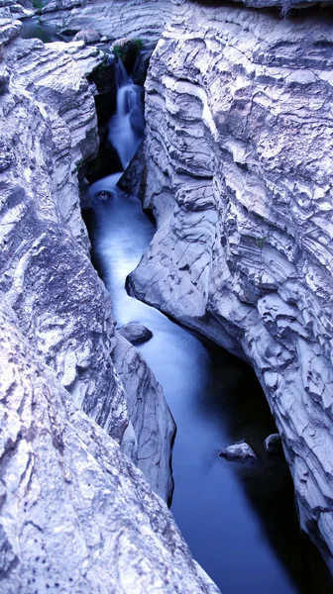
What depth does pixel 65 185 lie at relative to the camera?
8047mm

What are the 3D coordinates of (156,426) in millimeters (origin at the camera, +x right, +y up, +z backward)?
(-111, -1374, -6230)

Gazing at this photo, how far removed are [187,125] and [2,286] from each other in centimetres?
559

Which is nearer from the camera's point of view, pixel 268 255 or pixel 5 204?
pixel 5 204

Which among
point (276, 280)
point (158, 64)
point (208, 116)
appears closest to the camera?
point (276, 280)

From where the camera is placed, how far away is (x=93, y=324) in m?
4.64

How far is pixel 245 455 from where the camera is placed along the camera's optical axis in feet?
20.9

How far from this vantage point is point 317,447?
525 cm

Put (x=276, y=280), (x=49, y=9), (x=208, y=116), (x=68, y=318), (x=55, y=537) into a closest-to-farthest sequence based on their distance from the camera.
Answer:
(x=55, y=537), (x=68, y=318), (x=276, y=280), (x=208, y=116), (x=49, y=9)

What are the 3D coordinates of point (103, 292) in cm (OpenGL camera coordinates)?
(-64, 5, -599)

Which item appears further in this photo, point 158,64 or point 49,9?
point 49,9

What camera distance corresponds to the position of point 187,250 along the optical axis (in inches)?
352

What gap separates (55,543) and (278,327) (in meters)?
4.24

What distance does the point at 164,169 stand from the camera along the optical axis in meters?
10.3

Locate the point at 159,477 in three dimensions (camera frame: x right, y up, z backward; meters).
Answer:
(-0.07, -1.80, -5.84)

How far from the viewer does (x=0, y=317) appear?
9.71 feet

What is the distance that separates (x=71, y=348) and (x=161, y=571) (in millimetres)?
2310

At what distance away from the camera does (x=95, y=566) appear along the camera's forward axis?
2.02m

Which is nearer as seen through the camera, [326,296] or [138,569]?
[138,569]

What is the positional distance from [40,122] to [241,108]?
256 centimetres

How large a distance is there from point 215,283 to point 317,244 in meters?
2.75

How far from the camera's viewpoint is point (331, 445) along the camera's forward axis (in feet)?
16.8

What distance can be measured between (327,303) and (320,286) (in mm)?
170
